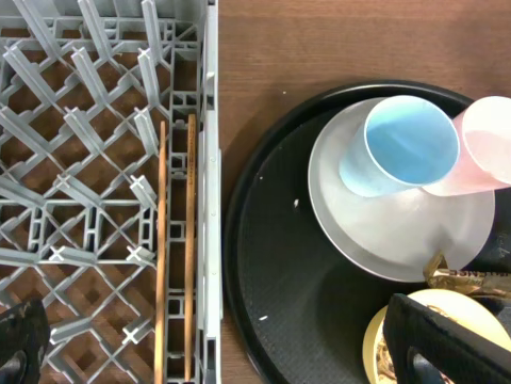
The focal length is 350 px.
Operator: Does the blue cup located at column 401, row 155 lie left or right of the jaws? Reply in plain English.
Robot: Horizontally, the blue cup located at column 401, row 155 is offset from the gripper to the right.
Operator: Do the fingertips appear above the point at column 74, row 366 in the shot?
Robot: Yes.
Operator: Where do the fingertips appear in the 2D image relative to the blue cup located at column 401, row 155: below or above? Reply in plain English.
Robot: The fingertips appear below the blue cup located at column 401, row 155 in the 2D image.
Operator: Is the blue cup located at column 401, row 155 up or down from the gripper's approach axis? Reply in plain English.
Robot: In the gripper's own frame, pointing straight at the blue cup located at column 401, row 155 requires the gripper to move down.
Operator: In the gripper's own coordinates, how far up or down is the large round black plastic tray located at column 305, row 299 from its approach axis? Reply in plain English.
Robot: The up/down move of the end effector in its own frame that lines it up with the large round black plastic tray located at column 305, row 299 is 16.0 centimeters down.
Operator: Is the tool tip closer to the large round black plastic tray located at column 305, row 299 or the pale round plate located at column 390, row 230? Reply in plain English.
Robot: When the large round black plastic tray located at column 305, row 299 and the pale round plate located at column 390, row 230 are compared by distance to the fingertips, the closer is the large round black plastic tray.
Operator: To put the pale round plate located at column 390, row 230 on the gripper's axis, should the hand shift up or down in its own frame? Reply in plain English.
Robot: In the tool frame, pointing straight at the pale round plate located at column 390, row 230 requires the gripper to move down.
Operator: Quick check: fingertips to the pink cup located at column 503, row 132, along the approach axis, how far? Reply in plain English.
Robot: Along where the gripper points, the separation between its tips and the pink cup located at column 503, row 132 is 20.4 centimeters.
